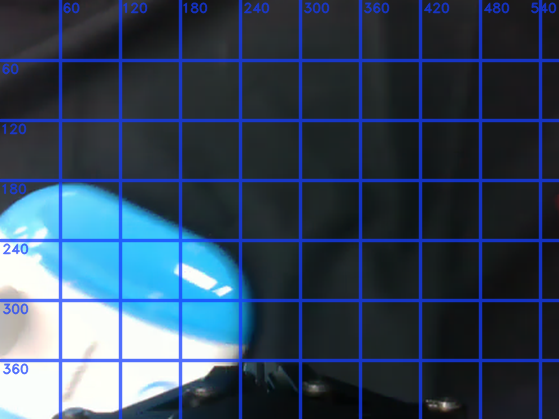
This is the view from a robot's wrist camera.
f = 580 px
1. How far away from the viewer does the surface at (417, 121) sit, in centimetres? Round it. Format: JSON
{"estimate_cm": 36}
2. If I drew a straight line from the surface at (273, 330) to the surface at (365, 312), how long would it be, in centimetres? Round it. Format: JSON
{"estimate_cm": 6}
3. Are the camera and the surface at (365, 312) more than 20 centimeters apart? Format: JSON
{"estimate": true}
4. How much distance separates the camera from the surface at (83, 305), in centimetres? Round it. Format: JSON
{"estimate_cm": 31}
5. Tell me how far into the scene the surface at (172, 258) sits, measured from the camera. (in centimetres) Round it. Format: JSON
{"estimate_cm": 33}
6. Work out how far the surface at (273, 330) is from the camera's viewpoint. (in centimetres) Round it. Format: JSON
{"estimate_cm": 35}
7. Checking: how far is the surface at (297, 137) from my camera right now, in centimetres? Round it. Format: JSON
{"estimate_cm": 35}
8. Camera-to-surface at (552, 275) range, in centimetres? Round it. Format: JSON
{"estimate_cm": 36}
